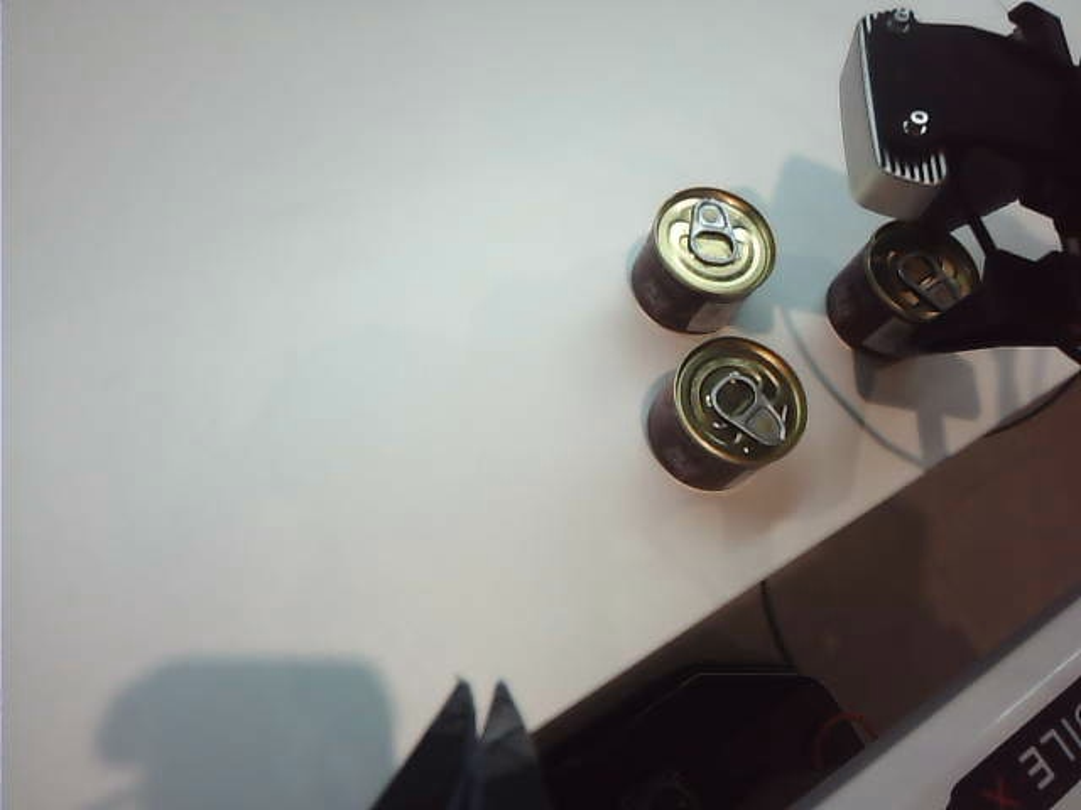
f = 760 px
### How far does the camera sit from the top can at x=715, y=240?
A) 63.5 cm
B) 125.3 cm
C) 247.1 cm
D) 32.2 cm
D)

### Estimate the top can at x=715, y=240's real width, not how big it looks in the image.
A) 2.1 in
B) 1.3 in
A)

